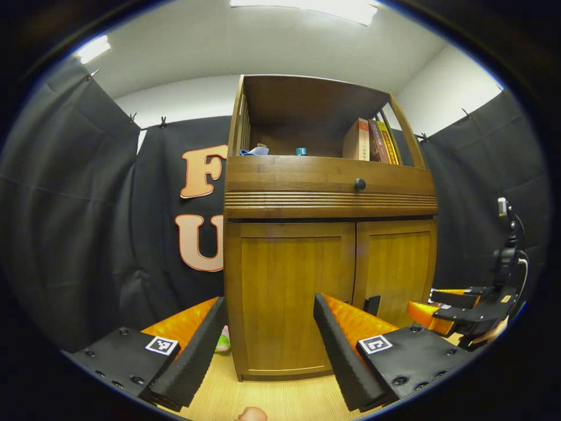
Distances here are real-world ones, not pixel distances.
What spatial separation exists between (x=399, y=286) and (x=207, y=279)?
848 mm

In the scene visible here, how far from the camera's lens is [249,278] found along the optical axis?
14.05 inches

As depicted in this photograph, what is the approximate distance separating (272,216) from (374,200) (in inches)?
9.17

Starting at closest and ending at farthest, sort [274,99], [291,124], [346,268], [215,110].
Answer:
[346,268], [274,99], [291,124], [215,110]

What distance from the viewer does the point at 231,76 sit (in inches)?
53.16

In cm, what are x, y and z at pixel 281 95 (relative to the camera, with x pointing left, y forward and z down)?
(-1.4, 63.5, -53.6)

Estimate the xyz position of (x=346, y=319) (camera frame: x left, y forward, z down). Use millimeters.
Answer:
(-46, 99, 82)

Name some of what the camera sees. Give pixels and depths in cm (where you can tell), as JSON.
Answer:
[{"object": "wooden floor", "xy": [275, 397]}, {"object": "dark handle", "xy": [372, 304], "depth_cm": 36.0}, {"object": "shoe cabinet", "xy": [328, 234], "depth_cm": 37.7}]

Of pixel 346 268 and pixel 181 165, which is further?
pixel 181 165

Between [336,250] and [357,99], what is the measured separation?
0.71 m

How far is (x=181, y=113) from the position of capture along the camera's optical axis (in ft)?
3.40

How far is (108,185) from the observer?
59.6 centimetres

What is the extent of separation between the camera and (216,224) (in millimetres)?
870

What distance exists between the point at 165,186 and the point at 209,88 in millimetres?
1147

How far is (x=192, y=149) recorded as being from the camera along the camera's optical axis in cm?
93.1

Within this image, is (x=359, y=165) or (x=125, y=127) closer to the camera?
(x=359, y=165)

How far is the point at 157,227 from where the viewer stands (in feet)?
2.73

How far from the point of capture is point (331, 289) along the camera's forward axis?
14.50 inches
